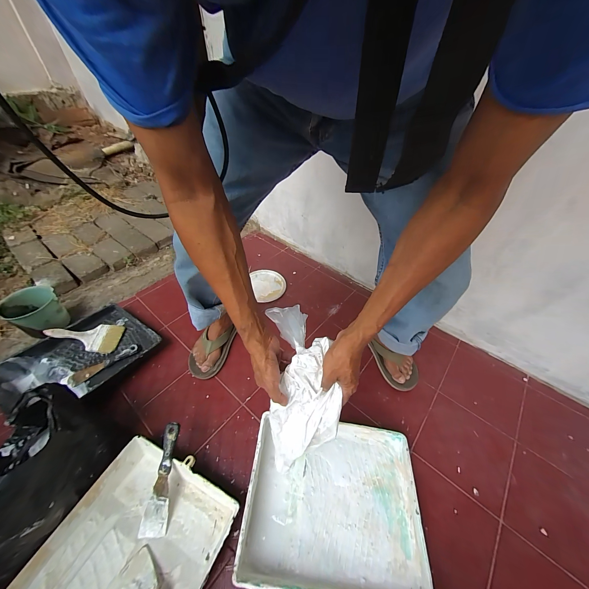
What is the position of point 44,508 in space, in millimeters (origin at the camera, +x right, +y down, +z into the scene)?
(-428, 366, 423)

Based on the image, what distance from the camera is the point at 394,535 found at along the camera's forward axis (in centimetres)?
50.0

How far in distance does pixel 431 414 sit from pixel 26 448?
3.156 ft

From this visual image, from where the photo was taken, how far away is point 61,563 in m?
0.45

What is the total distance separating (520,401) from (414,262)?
767 mm

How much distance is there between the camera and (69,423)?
457 millimetres

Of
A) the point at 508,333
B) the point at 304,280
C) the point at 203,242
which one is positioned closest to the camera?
the point at 203,242

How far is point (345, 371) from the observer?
0.36m

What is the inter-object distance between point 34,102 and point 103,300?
78.34 inches

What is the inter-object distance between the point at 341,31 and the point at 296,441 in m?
0.51

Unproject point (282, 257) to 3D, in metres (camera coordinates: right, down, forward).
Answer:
(-0.055, -0.176, 1.171)

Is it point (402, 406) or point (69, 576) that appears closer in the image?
point (69, 576)

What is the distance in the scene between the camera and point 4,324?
2.828 feet

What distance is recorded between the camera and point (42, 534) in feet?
1.43

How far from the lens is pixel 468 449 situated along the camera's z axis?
0.63 meters

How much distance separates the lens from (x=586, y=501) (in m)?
0.56

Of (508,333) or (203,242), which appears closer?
(203,242)

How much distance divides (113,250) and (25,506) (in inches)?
38.59

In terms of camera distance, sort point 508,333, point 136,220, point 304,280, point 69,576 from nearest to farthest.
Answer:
point 69,576 → point 508,333 → point 304,280 → point 136,220

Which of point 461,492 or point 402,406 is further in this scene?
point 402,406

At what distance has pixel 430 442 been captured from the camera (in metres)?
0.64

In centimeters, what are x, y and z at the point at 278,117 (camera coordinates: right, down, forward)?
(-2.4, -26.7, 37.3)

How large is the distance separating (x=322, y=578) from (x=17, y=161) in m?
2.30
